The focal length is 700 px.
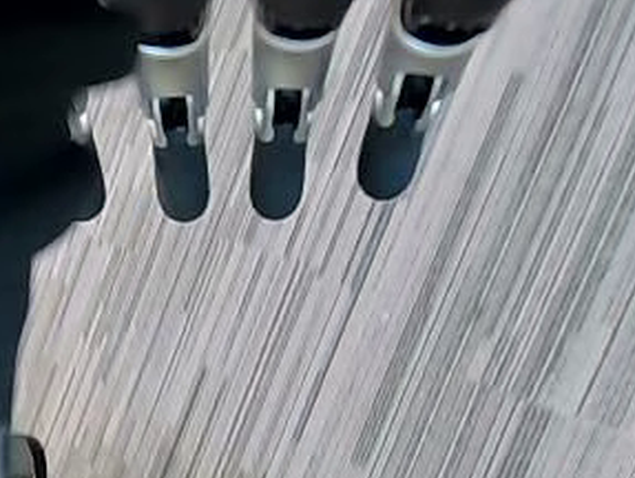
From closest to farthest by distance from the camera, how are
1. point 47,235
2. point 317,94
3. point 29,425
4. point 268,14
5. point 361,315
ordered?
point 47,235, point 268,14, point 317,94, point 361,315, point 29,425

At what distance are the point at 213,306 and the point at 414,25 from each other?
1.002 metres

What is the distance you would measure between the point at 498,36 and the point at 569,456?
50.0 cm

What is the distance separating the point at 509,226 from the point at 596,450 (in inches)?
10.02

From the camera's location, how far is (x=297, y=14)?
12.6 centimetres

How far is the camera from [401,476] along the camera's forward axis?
80.2cm

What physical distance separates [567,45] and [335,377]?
0.444 m

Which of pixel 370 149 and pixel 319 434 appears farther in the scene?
pixel 319 434

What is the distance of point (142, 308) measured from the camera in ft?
4.041

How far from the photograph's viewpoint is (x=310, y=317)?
0.971m

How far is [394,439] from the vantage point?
82.4 cm

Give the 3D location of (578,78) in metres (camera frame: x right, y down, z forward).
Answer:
(0.263, -0.162, 0.862)

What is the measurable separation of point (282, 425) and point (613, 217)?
440 millimetres

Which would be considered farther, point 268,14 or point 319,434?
point 319,434

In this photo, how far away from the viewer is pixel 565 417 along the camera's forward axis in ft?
2.386

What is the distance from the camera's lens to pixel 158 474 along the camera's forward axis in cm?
104.7

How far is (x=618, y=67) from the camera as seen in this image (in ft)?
2.750

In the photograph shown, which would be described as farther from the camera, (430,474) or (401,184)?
(430,474)

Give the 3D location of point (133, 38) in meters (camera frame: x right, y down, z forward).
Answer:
(-0.018, -0.020, 0.071)

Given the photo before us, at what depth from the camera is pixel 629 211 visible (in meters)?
0.773

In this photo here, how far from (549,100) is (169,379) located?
648 mm

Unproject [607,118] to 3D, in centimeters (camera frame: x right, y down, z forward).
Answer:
(28.0, -11.4, 82.3)

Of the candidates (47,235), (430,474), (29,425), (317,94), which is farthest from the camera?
(29,425)
